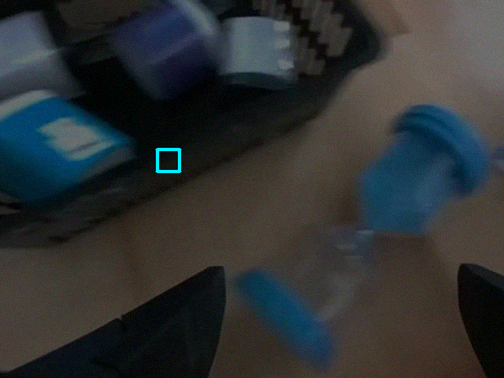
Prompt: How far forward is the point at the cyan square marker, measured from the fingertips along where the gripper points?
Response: 3.2 cm

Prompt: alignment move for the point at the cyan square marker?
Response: 5.8 cm to the left and 2.7 cm up

